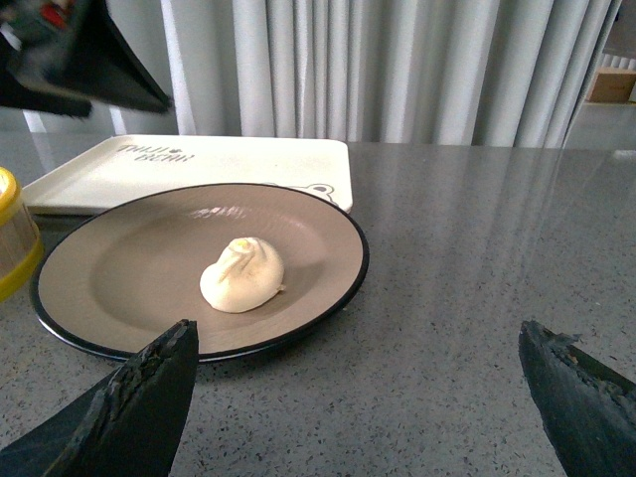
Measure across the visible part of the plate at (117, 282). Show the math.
Physical size: about 21.0 cm
Opposite edges: (36, 272), (365, 272)
Apparent size = 365 - 36 = 329 px
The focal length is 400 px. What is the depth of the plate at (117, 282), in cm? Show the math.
Distance = focal length * physical size / apparent size = 400 * 21.0 / 329 = 25.5 cm
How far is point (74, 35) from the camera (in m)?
0.215
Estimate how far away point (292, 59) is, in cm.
62.5
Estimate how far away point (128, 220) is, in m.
0.327
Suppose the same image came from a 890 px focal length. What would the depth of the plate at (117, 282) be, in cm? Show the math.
Distance = focal length * physical size / apparent size = 890 * 21.0 / 329 = 56.8 cm
